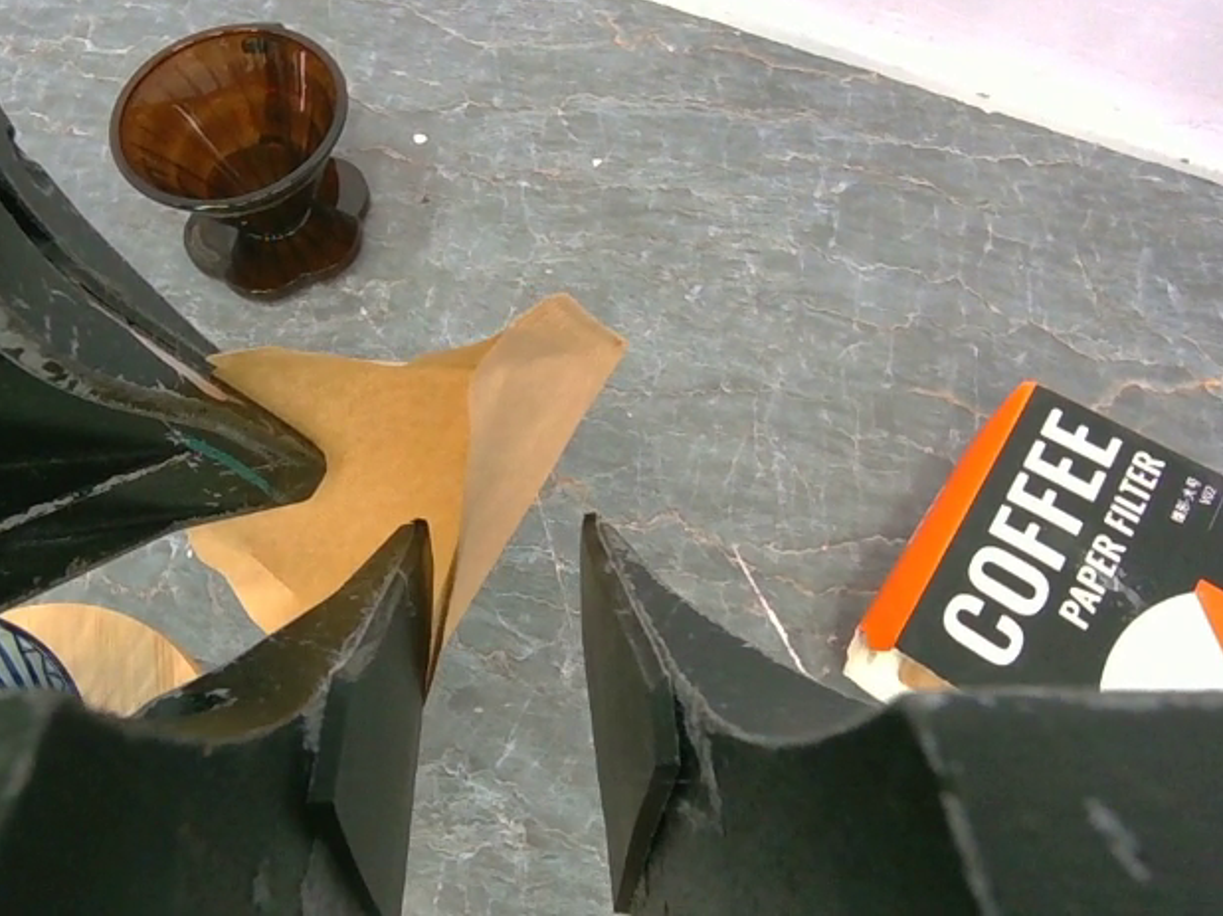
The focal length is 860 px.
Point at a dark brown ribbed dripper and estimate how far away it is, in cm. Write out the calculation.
Position in the image: (230, 113)
Endpoints: (197, 33), (291, 287)
Size in pixels = √((291 - 197)² + (287 - 33)²) = 271 px
Physical size ≈ 12.2 cm
Depth = focal length × physical size / size in pixels = 860 × 12.2 / 271 = 38.7 cm
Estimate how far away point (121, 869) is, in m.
0.042
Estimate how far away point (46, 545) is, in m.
0.137
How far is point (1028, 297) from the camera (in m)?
0.413
